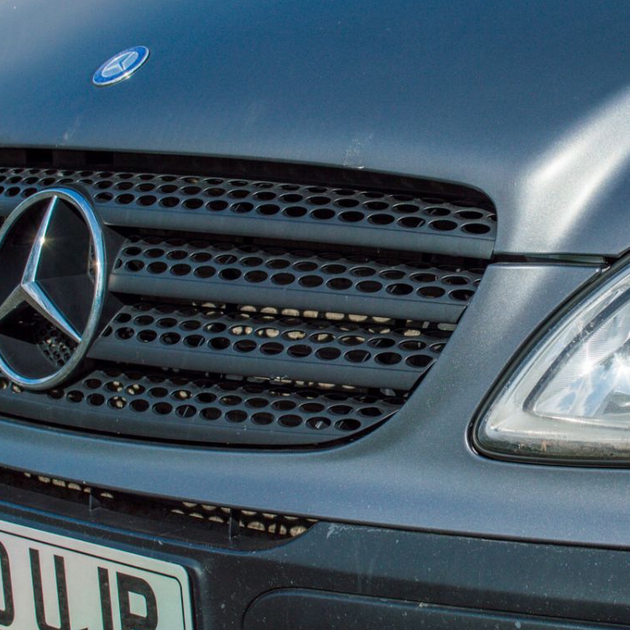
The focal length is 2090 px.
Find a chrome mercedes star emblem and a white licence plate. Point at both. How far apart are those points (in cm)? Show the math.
Chrome mercedes star emblem: pixel (45, 288), depth ≈ 193.1 cm
White licence plate: pixel (32, 587), depth ≈ 188.3 cm
Offset in the image plane ≈ 26.8 cm
Depth offset = 193.1 - 188.3 = 4.8 cm
Distance = √(offset in the image plane² + depth offset²) = √(26.8² + 4.8²) = 27.2 cm
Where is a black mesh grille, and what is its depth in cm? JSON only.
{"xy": [175, 291], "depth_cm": 186.2}
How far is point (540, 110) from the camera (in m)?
1.78
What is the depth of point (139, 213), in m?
1.90
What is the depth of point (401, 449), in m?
1.73
